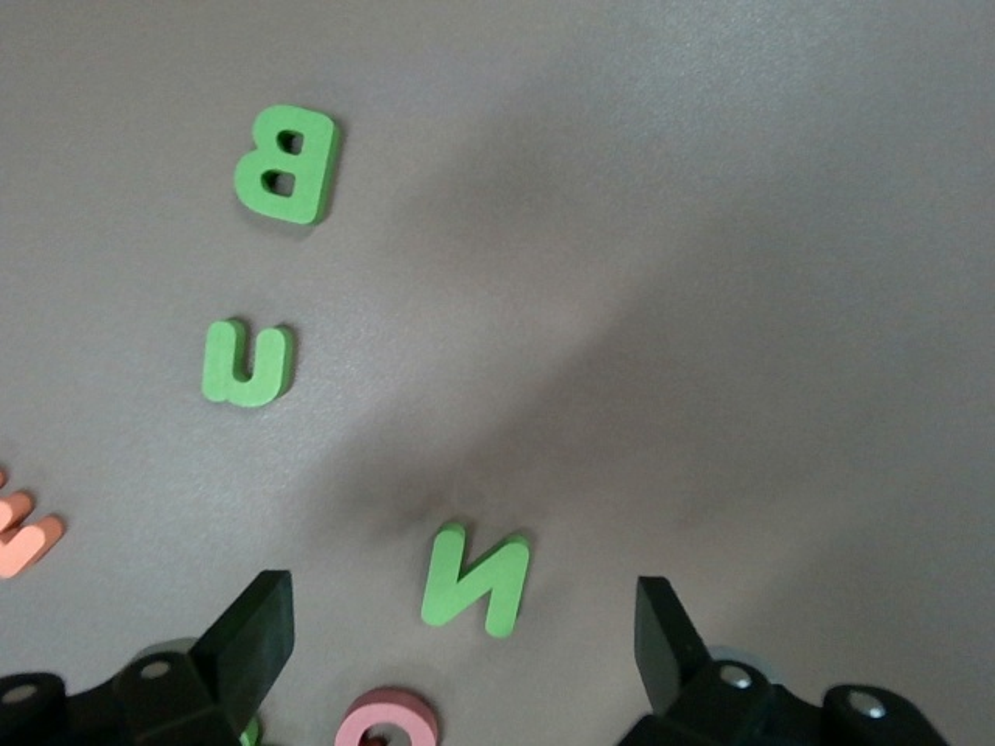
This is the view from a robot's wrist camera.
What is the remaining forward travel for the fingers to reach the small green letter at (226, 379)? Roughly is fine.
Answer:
Counting only the direction the gripper points, the small green letter at (226, 379) is ahead of the jaw tips by 2 centimeters.
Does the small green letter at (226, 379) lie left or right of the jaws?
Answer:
In this image, the small green letter at (226, 379) sits on the gripper's left.
